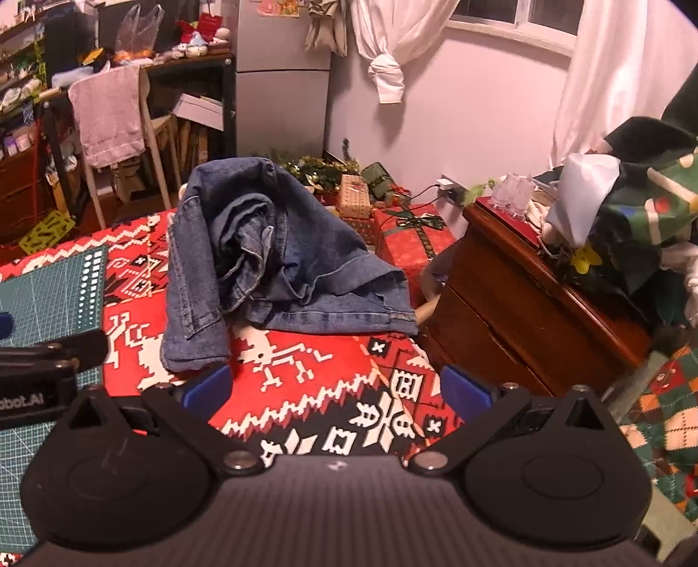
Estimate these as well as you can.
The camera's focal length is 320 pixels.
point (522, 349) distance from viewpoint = 63.6 cm
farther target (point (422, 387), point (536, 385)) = point (536, 385)
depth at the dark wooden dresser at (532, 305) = 58.5 cm
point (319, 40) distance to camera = 122.6 cm
